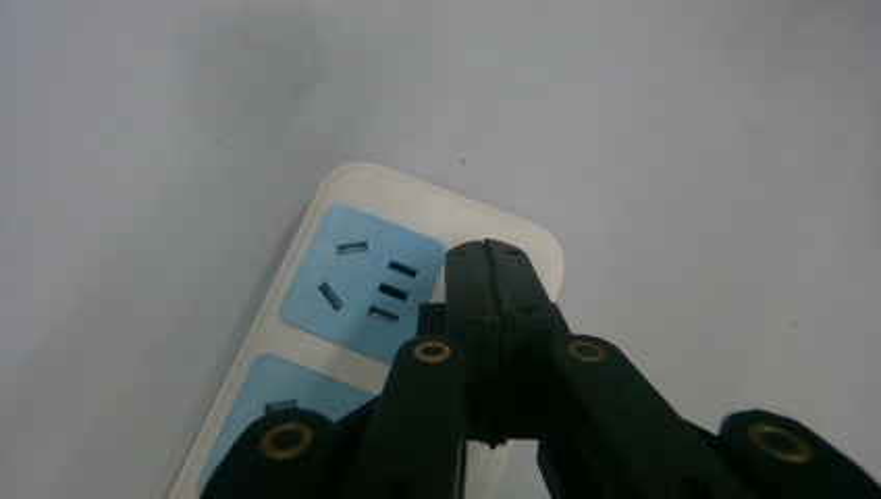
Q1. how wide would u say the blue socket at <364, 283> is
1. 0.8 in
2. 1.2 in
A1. 2

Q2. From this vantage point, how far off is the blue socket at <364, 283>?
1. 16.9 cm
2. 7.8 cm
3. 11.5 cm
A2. 3

